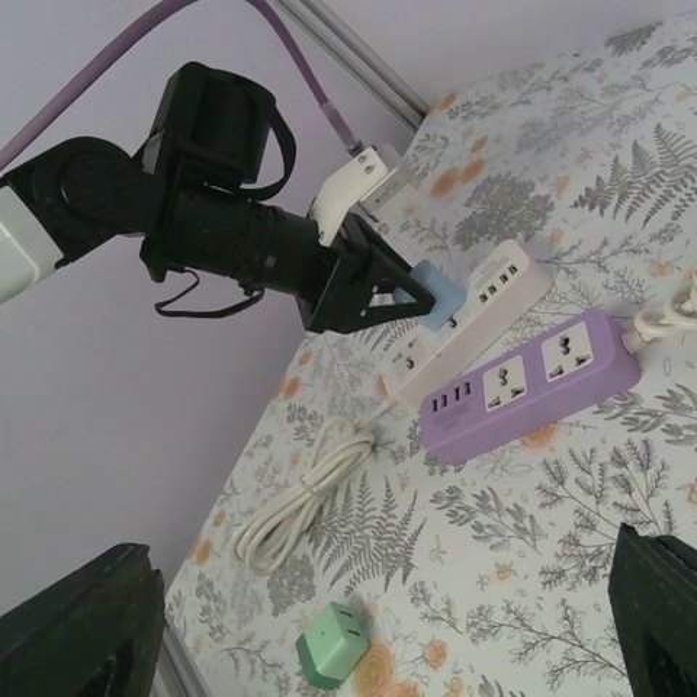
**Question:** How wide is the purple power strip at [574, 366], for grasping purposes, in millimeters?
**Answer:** About 54 mm.

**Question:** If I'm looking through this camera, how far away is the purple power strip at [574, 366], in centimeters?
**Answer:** About 39.2 cm.

